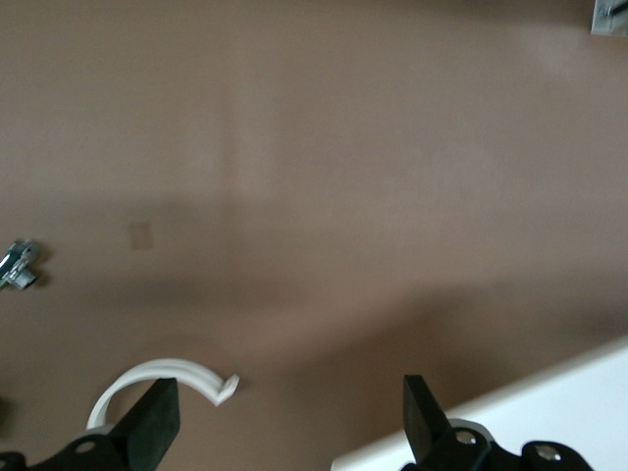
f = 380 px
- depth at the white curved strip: 0.42 m
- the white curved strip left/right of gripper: left
